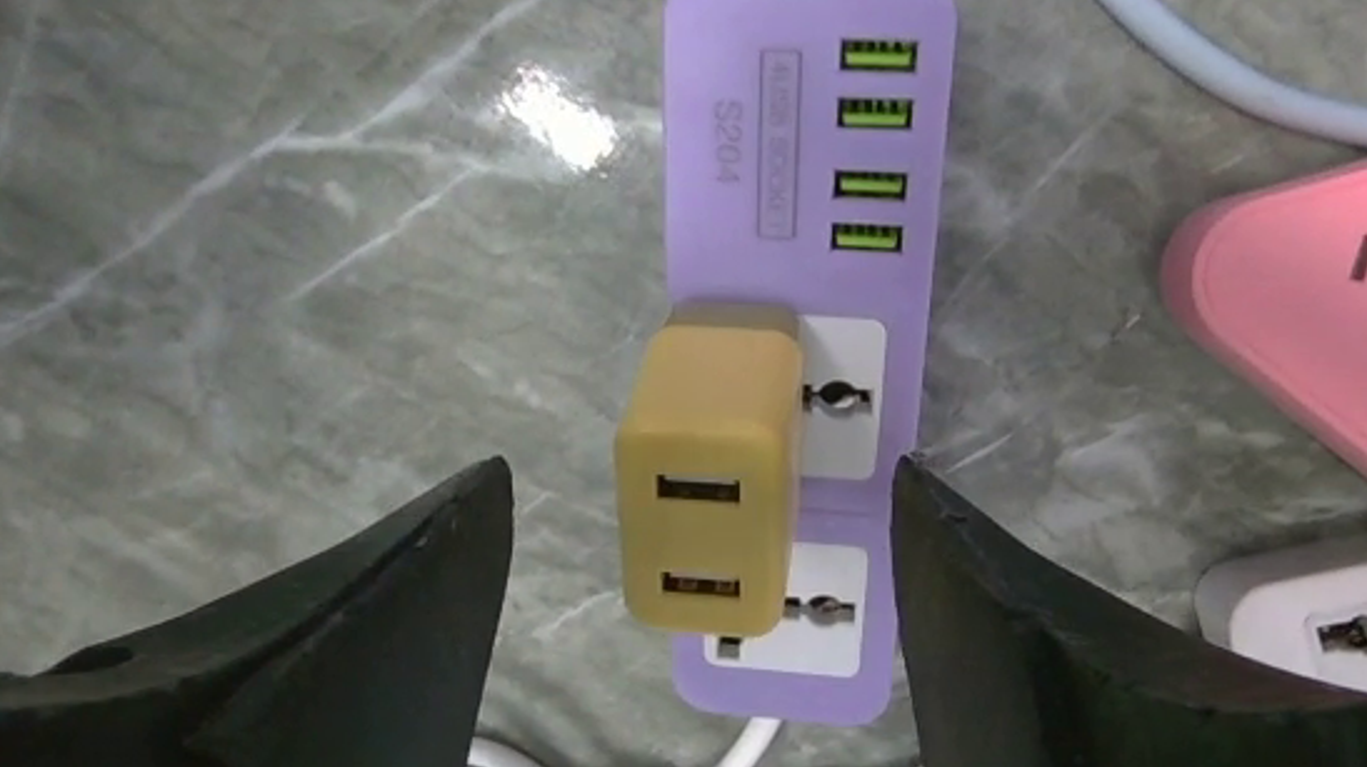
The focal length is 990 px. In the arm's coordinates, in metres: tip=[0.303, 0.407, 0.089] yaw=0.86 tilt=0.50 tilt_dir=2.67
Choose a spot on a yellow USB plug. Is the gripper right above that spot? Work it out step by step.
Yellow USB plug: pixel (708, 435)
Going straight down, the gripper lands at: (696, 484)
Gap right in the image ≈ 0.002 m
Gap up in the image ≈ 0.010 m
Image right, in the arm's axes = (cos(yaw), sin(yaw)) = (cos(0.86), sin(0.86)) = (0.652, 0.758)
Image up, in the arm's axes = (-sin(yaw), cos(yaw)) = (-0.758, 0.652)
Move = gap right × image right + gap up × image up = 0.002 × (0.652, 0.758) + 0.010 × (-0.758, 0.652) = (-0.006, 0.008) m
Target = tip + move = (0.303, 0.407) + (-0.006, 0.008) = (0.297, 0.415) m
Distance to move = √((-0.006)² + 0.008²) = 0.010 m
Lined up (within 0.02 m)? 0.010 < 0.02, so yes
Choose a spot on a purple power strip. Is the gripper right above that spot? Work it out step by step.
Purple power strip: pixel (753, 28)
Going straight down, the gripper lands at: (696, 484)
Gap right in the image ≈ 0.004 m
Gap up in the image ≈ 0.063 m
Image right, in the arm's axes = (cos(yaw), sin(yaw)) = (cos(0.86), sin(0.86)) = (0.652, 0.758)
Image up, in the arm's axes = (-sin(yaw), cos(yaw)) = (-0.758, 0.652)
Move = gap right × image right + gap up × image up = 0.004 × (0.652, 0.758) + 0.063 × (-0.758, 0.652) = (-0.045, 0.044) m
Target = tip + move = (0.303, 0.407) + (-0.045, 0.044) = (0.258, 0.451) m
Distance to move = √((-0.045)² + 0.044²) = 0.063 m
Lined up (within 0.02 m)? 0.063 ≥ 0.02, so no
